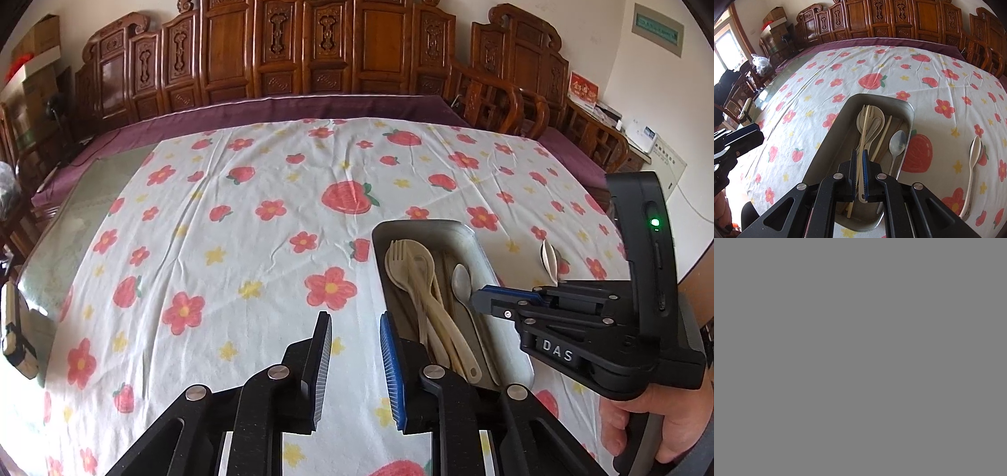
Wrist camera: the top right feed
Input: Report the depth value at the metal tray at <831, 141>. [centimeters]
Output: About 19.0 cm
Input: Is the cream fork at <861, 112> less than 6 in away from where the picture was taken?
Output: Nope
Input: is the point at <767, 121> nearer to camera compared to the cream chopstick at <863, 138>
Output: Nope
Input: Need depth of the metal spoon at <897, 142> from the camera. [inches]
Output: About 7.3 in
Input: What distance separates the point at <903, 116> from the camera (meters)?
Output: About 0.211 m
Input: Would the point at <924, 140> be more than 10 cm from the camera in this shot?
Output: Yep
